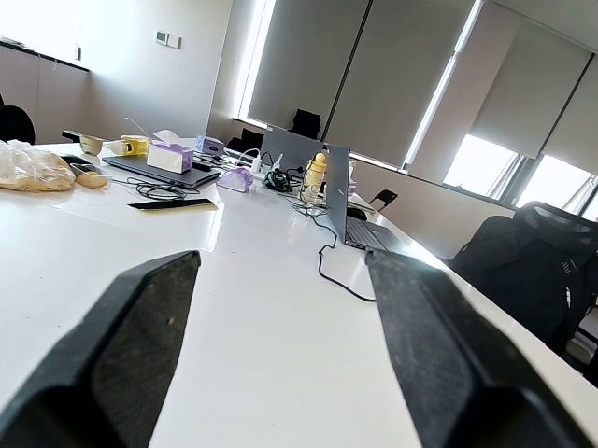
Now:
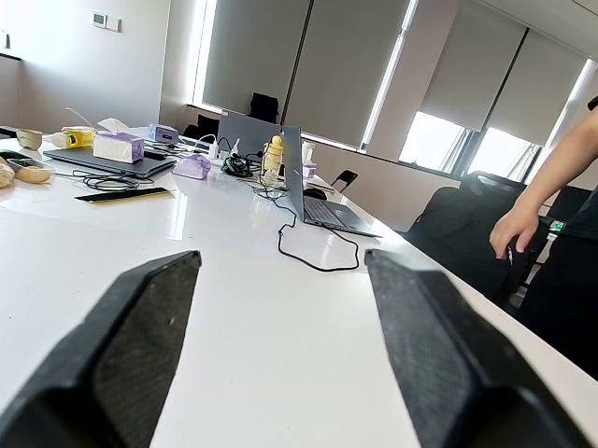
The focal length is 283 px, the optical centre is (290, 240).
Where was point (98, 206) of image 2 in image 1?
[147, 214]
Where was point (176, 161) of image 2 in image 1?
[220, 173]
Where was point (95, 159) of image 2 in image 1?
[148, 167]
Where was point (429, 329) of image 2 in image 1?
on the gripper
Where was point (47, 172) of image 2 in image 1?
[104, 178]
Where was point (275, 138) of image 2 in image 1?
[318, 155]
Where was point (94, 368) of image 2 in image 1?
on the gripper
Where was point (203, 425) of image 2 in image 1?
out of view
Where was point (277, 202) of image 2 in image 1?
[316, 219]
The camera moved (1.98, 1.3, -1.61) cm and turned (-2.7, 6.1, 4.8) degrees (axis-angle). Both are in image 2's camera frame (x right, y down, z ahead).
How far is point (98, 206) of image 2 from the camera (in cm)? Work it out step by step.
Match in image 1: (147, 214)
Lens distortion: small
Corrected for the turn = (147, 214) rotated by (2.7, -6.1, -4.8) degrees = (104, 213)
Disparity in y = 213 − 206 = 7 px, too small to triangulate
Estimated depth ≈ 50.7 cm
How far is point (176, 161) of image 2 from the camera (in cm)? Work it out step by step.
Match in image 1: (220, 173)
Lens distortion: small
Corrected for the turn = (220, 173) rotated by (2.7, -6.1, -4.8) degrees = (180, 164)
Disparity in x = 180 − 176 = 4 px, too small to triangulate
Estimated depth ≈ 100.9 cm
